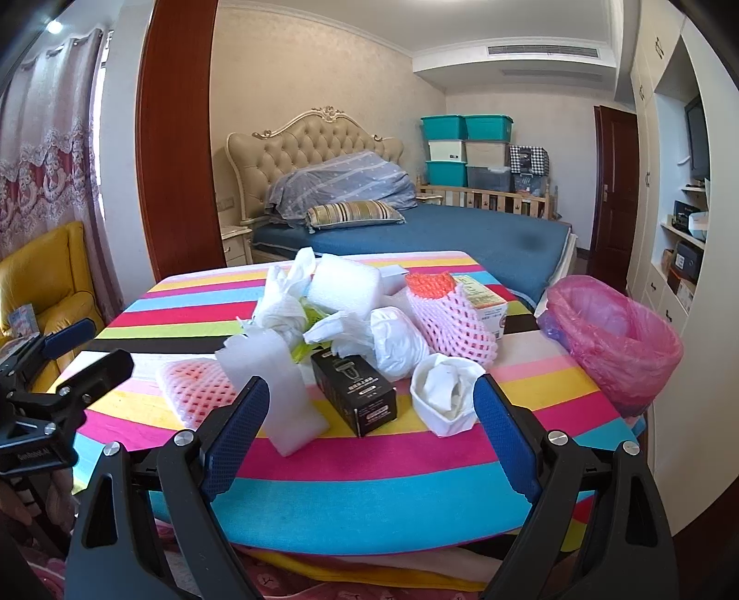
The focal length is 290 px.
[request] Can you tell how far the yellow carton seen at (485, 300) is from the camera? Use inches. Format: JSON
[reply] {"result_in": 12.4}
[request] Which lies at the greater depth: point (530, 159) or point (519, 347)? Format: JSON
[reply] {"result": "point (530, 159)"}
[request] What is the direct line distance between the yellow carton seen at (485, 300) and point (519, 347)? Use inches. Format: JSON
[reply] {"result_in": 2.8}
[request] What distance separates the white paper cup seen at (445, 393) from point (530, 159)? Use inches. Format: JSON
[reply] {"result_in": 132.2}
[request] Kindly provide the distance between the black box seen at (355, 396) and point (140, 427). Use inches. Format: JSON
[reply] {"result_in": 9.3}
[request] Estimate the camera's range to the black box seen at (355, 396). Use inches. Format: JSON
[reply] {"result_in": 8.4}
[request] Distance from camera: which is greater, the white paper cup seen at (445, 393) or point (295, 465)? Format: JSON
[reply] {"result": "white paper cup seen at (445, 393)"}
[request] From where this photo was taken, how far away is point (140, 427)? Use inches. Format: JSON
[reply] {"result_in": 8.0}
